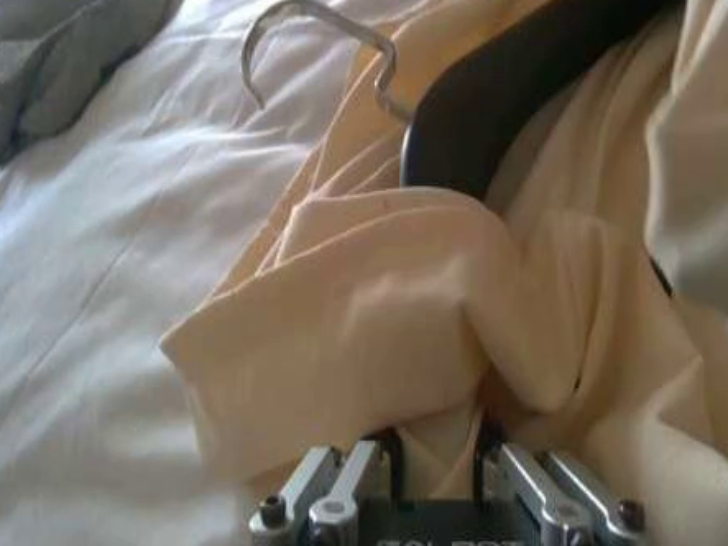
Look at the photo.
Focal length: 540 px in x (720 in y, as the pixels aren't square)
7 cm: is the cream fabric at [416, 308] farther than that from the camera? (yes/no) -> yes
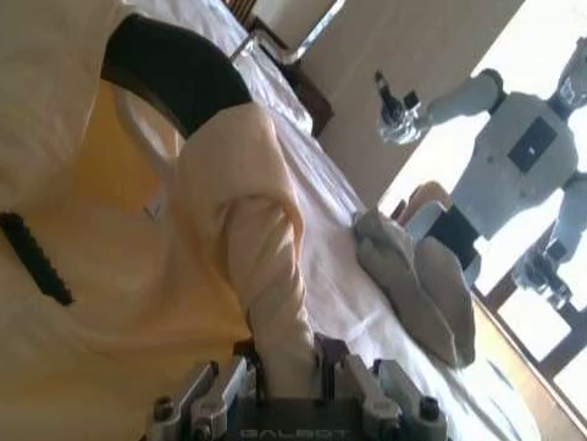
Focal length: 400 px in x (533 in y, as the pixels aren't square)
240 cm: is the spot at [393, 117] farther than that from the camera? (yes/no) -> no
